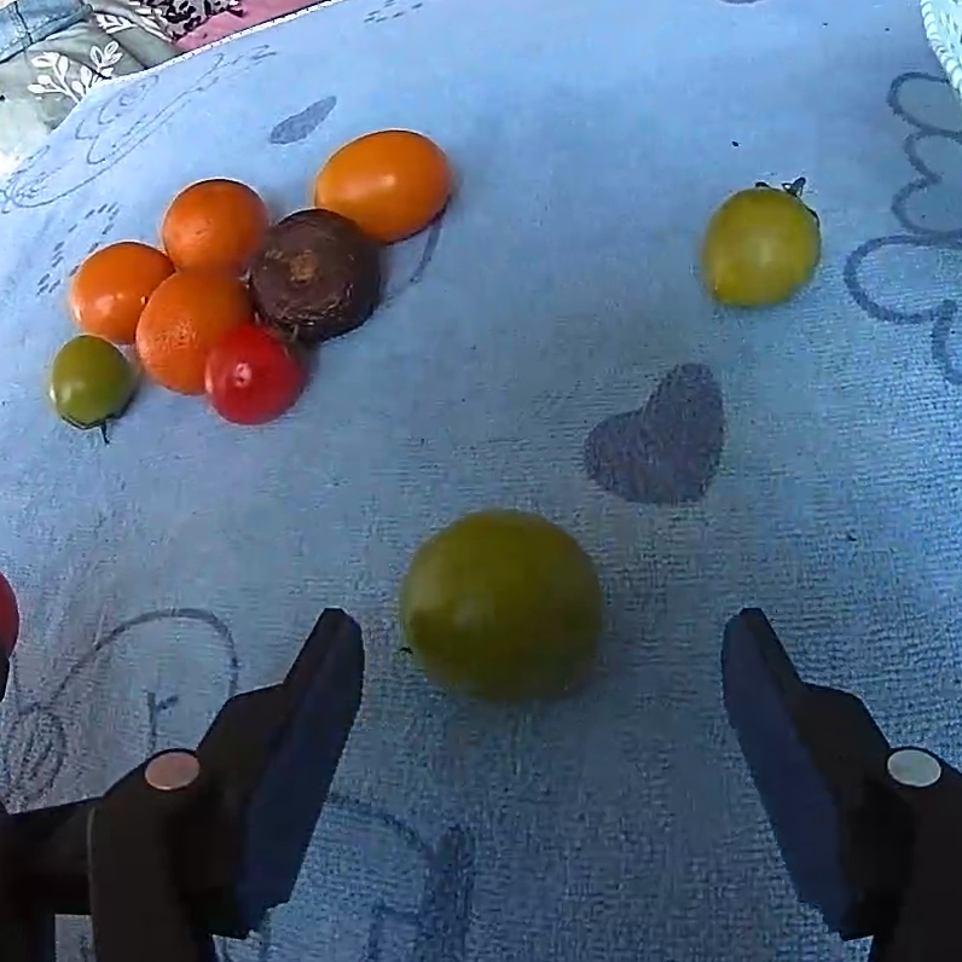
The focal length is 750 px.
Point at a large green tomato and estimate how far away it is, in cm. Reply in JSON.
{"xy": [503, 602], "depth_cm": 11.6}
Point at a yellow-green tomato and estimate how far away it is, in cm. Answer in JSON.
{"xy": [763, 245], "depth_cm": 15.8}
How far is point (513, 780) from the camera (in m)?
0.123
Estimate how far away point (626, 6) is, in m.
0.305
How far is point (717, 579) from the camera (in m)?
0.136
